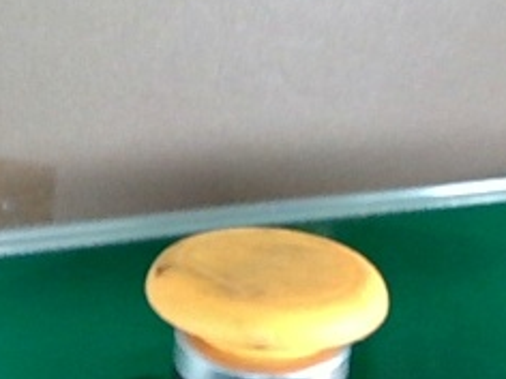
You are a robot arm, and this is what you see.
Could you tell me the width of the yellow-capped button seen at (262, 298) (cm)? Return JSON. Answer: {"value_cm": 3.8}
